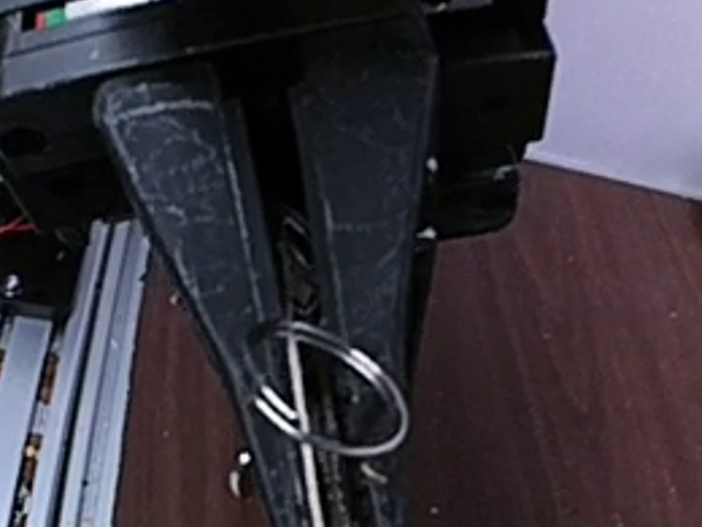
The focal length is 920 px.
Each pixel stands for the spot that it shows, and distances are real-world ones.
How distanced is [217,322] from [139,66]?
0.042 meters

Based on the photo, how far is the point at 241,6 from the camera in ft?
0.455

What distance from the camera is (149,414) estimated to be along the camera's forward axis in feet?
1.525

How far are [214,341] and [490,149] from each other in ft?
0.250

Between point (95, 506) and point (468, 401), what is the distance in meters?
0.224

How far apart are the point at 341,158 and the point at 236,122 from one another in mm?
16

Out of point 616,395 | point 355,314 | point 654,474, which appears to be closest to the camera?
point 355,314

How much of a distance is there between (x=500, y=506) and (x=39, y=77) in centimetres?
40.4

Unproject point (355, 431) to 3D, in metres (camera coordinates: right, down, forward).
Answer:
(0.001, 0.022, 0.119)

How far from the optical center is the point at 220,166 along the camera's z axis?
0.423ft

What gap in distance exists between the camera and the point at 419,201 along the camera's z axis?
0.129 metres

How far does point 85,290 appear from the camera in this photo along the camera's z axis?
0.514 meters

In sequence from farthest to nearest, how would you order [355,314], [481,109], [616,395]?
[616,395], [481,109], [355,314]

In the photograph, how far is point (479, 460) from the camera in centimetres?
50.1

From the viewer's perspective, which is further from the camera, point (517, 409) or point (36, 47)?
point (517, 409)

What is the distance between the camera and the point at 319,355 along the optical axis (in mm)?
121

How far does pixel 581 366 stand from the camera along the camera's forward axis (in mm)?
576

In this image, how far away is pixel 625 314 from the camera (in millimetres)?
626

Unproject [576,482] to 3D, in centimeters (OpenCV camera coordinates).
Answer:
(13.0, 12.4, 50.6)

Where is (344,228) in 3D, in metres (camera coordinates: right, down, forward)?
(-0.001, -0.005, 0.126)

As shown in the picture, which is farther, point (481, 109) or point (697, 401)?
point (697, 401)

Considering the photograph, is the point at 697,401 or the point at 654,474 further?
the point at 697,401
